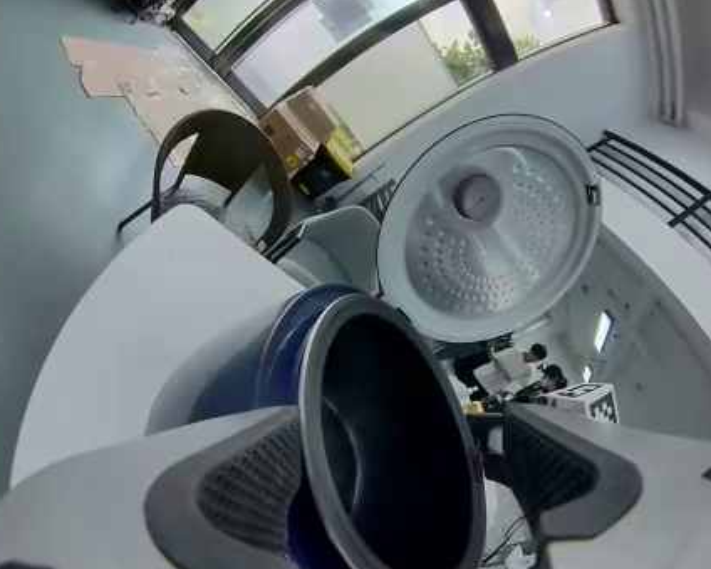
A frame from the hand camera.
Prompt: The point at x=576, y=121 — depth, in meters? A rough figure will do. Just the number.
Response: 2.35

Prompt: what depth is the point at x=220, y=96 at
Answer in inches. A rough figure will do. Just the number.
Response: 92

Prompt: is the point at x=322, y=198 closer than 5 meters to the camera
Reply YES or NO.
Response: YES

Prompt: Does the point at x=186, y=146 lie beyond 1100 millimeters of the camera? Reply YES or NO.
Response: YES

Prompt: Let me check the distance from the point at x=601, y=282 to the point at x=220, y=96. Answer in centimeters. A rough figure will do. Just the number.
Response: 565

